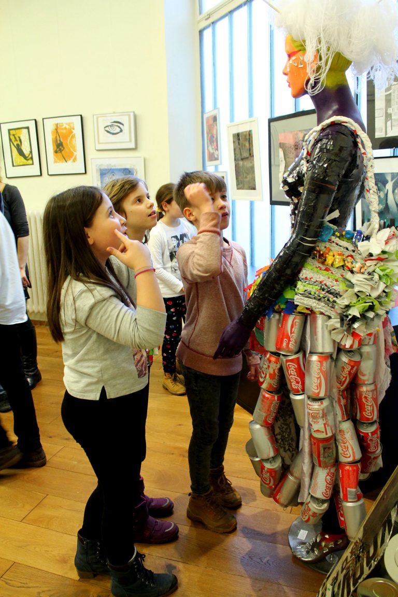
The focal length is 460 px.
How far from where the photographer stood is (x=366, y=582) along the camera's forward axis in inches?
31.8

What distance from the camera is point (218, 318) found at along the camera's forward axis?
1.60m

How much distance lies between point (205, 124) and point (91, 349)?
3013mm

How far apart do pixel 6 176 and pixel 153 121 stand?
71.8 inches

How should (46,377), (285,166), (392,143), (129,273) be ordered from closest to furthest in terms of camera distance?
(129,273)
(392,143)
(285,166)
(46,377)

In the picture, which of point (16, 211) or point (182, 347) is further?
point (16, 211)

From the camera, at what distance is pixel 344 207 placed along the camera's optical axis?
137 cm

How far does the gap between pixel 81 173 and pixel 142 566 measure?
3.65 meters

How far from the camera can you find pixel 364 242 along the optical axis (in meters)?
1.27

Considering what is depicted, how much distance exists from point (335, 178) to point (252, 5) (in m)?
2.53

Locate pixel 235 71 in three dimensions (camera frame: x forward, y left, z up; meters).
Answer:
(3.44, -0.27, 1.71)

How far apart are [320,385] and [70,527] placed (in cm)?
128

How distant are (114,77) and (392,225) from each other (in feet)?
9.94

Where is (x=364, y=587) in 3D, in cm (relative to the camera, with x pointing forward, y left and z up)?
(80, -29, -51)

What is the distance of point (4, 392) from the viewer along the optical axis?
3125 mm

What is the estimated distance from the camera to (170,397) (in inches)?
122

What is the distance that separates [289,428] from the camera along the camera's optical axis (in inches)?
59.6

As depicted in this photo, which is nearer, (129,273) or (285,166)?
(129,273)

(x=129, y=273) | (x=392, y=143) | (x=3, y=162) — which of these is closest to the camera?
(x=129, y=273)

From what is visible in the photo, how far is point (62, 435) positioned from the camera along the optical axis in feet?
8.68

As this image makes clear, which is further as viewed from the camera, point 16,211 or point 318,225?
point 16,211

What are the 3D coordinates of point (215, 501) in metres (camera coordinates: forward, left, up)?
(1.84, -0.07, -0.82)

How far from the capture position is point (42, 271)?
4.60 meters
